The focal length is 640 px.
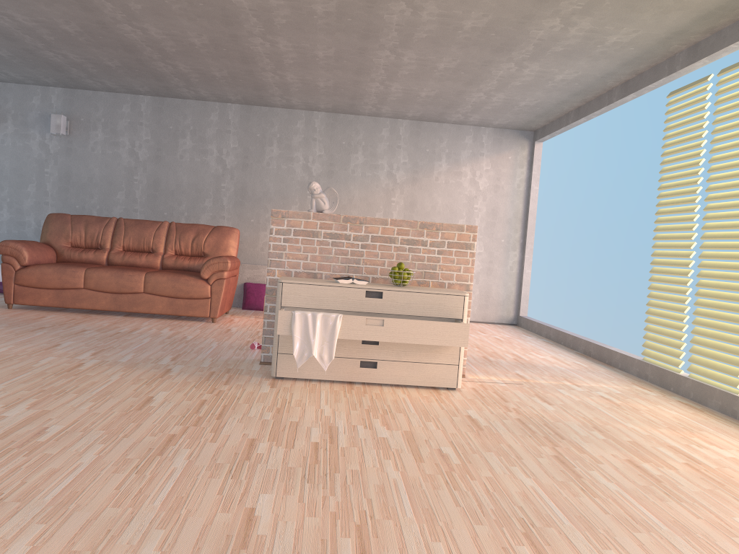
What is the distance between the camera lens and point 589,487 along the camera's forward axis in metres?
2.45

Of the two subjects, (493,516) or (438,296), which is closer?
(493,516)

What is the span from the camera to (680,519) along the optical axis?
220 cm

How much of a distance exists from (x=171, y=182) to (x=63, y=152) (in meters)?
1.32

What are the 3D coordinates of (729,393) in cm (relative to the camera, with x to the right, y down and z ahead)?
(219, 71, 388)

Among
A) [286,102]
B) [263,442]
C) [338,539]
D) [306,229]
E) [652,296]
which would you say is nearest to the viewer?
[338,539]

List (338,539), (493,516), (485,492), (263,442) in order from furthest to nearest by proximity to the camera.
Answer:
(263,442) → (485,492) → (493,516) → (338,539)

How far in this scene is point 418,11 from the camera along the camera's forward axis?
4349 mm

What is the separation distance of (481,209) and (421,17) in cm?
390

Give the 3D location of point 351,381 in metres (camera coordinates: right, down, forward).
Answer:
(-0.11, 0.64, 3.93)

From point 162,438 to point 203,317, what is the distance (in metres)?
4.03

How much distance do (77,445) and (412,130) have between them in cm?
626

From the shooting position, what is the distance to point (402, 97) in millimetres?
6830

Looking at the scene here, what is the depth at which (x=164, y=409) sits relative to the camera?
3064 mm

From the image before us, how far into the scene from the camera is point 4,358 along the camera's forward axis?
12.8 feet

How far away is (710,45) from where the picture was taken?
4358mm

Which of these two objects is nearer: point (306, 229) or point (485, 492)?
point (485, 492)

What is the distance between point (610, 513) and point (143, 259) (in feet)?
18.4

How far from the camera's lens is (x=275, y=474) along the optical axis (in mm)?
2327

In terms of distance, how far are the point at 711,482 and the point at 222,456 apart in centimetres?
197

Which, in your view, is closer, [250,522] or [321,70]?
[250,522]

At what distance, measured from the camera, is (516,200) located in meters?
8.11

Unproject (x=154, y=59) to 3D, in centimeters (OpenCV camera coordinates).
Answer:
(-205, -207, 608)
